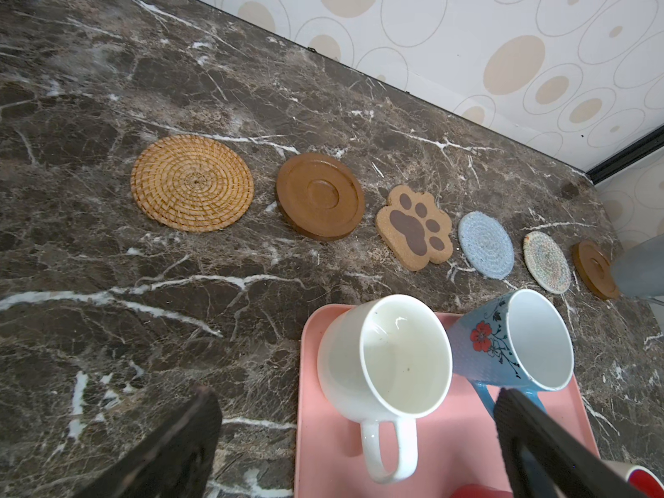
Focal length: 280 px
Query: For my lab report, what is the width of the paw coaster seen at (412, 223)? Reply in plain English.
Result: Roughly 112 mm.
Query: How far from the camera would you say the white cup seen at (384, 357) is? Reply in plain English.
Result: Roughly 290 mm.
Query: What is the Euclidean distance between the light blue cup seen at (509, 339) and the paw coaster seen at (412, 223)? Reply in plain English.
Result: Just about 187 mm.
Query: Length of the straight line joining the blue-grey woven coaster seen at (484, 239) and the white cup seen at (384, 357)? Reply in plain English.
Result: Just about 246 mm.
